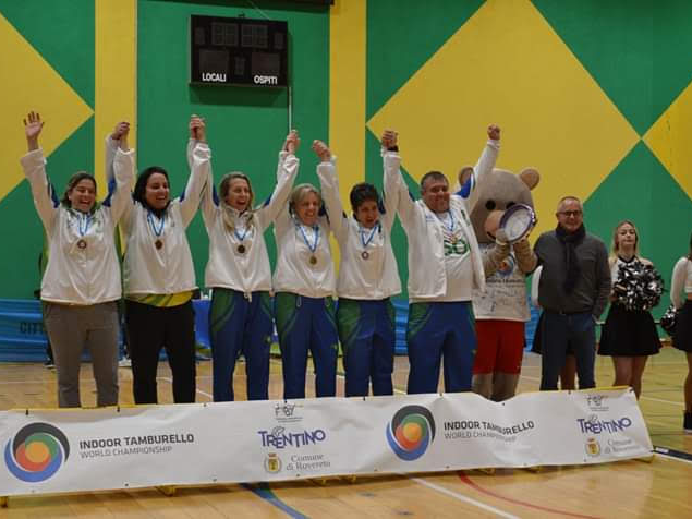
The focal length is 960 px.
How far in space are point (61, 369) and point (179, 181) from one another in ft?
24.1

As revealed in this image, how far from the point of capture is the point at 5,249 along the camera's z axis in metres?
11.6

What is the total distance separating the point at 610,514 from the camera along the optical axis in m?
4.35

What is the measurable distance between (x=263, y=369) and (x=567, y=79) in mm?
9740

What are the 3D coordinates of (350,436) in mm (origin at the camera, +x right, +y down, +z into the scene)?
(23, 920, 4962)

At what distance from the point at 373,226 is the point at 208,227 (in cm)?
97

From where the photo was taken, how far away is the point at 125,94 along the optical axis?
39.1 feet

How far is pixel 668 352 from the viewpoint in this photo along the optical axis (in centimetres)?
1342

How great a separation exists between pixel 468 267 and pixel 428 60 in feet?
26.6

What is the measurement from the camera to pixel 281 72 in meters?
12.4

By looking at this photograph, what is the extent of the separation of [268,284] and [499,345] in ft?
5.01

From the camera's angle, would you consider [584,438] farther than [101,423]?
Yes

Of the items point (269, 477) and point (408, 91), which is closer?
point (269, 477)

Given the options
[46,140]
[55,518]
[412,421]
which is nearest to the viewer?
[55,518]

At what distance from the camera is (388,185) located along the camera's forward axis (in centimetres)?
564

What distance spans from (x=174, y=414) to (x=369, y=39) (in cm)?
917

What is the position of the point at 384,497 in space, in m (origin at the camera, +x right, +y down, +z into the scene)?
(0.19, 1.16, 4.65)

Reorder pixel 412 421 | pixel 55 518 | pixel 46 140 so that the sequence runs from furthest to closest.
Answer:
pixel 46 140, pixel 412 421, pixel 55 518

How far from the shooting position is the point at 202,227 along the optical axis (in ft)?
39.9

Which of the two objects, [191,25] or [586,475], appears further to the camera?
[191,25]

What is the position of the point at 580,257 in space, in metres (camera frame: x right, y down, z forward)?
(1.49, -0.01, 6.08)

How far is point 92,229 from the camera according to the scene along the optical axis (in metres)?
5.07

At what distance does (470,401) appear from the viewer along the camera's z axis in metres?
5.23
